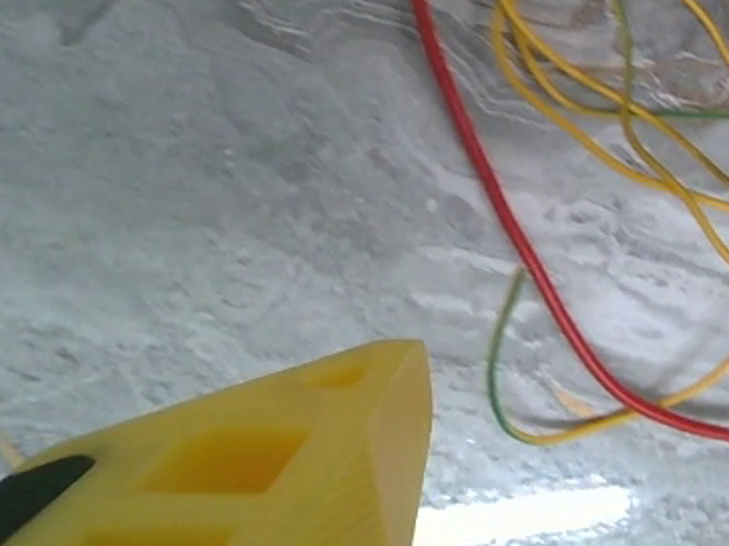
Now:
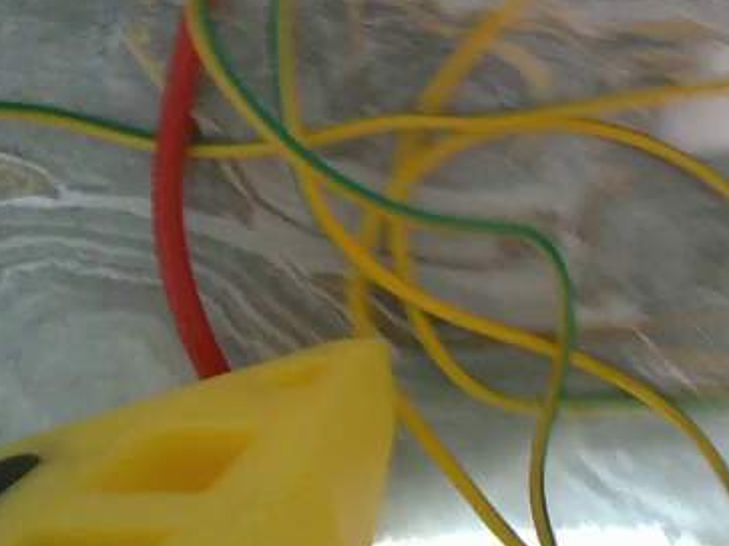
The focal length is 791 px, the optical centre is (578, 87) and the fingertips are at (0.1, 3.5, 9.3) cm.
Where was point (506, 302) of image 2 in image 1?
[577, 47]
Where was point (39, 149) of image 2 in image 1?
out of view
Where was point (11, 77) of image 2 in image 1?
out of view
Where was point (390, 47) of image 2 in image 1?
out of view
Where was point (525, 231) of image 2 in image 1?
[585, 8]
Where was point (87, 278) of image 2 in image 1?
[358, 19]
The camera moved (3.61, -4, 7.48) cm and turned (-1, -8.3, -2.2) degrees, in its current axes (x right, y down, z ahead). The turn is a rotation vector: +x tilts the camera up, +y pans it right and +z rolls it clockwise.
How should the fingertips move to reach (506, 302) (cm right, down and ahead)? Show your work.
In image 1: (577, 47)
Lens distortion: small
Corrected for the turn = (577, 47) rotated by (1, 8.3, 2.2) degrees = (694, 35)
Parallax in y = 35 - 302 = -267 px
Pixels from centre = 35 - 87 = -52 px
Depth = (focal length × move down - pixels from centre × move ahead) / parallax = (791 × (-4) - (-52) × 7.48) / (-267) = (-3164 - (-388.96)) / (-267) = -2775.04 / (-267) = 10.4 cm
Right of the camera = (x - centre x) × depth / focal length = (506 - 578) × 10.4 / 791 = -0.9 cm
Down from the camera = (y - centre y) × depth / focal length = (302 - 87) × 10.4 / 791 = 2.8 cm
From the fingertips = (right, down, depth) - fingertips = (-0.9, 2.8, 10.4) - (0.1, 3.5, 9.3) = (-1.0, -0.7, 1.1) cm
Between the fingers? maybe
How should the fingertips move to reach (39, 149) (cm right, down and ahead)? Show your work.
In image 1: out of view, so can't triangulate
Depth by eye ≈ 8.9 cm
Right of the camera = (x - centre x) × depth / focal length = (39 - 578) × 8.9 / 791 = -6.1 cm
Down from the camera = (y - centre y) × depth / focal length = (149 - 87) × 8.9 / 791 = 0.7 cm
From the fingertips = (right, down, depth) - fingertips = (-6.1, 0.7, 8.9) - (0.1, 3.5, 9.3) = (-6.2, -2.8, -0.4) cm
Between the fingers? no
